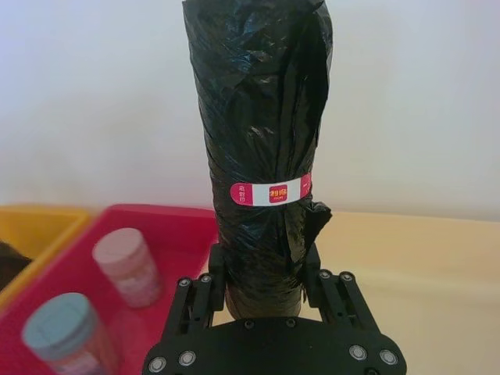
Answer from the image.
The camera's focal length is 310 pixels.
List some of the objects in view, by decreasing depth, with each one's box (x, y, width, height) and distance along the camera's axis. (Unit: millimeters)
1. yellow plastic bin: [0, 205, 91, 107]; 436 mm
2. red plastic bin: [0, 205, 217, 170]; 391 mm
3. jar with pink lid: [92, 228, 70, 80]; 304 mm
4. jar with blue lid: [22, 293, 96, 82]; 238 mm

